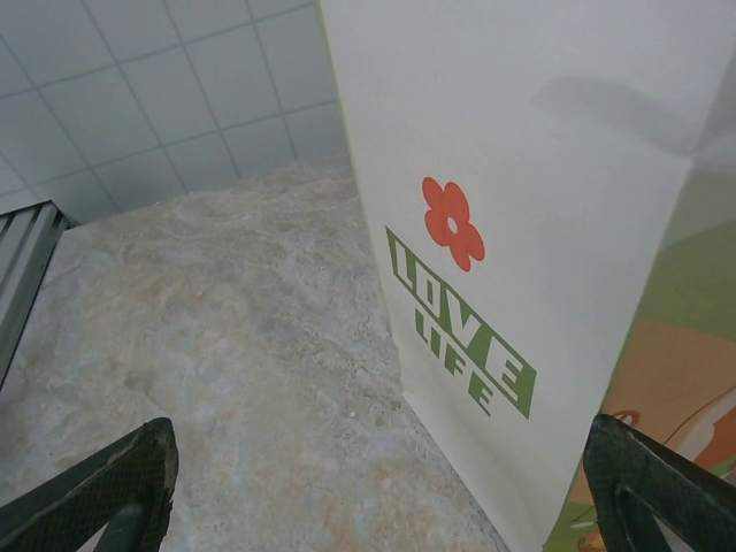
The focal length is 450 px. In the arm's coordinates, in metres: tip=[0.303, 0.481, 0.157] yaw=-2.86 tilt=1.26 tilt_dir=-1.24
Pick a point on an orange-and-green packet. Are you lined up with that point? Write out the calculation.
Orange-and-green packet: pixel (679, 381)
Where the gripper would land if lowered straight down: below the picture
Error right in the picture: about 0.064 m
Error up in the picture: about 0.010 m
Picture right, in the arm's axes = (cos(yaw), sin(yaw)) = (cos(-2.86), sin(-2.86)) = (-0.961, -0.278)
Picture up, in the arm's axes = (-sin(yaw), cos(yaw)) = (0.278, -0.961)
Move = error right * picture right + error up * picture up = 0.064 * (-0.961, -0.278) + 0.010 * (0.278, -0.961) = (-0.059, -0.027) m
New position = tip + move = (0.303, 0.481) + (-0.059, -0.027) = (0.244, 0.454) m
Distance to move = sqrt((-0.059)^2 + (-0.027)^2) = 0.065 m
Lined up (within 0.02 m)? 0.065 >= 0.02, so no
